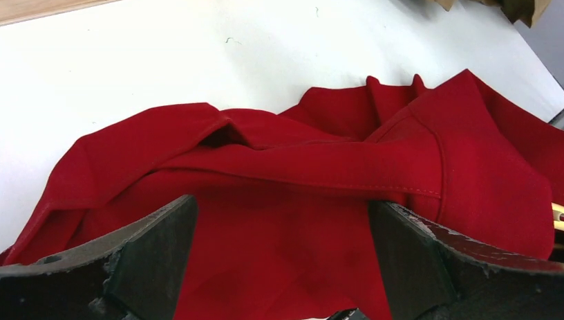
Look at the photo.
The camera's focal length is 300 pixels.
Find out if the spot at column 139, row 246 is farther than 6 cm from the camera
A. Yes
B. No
A
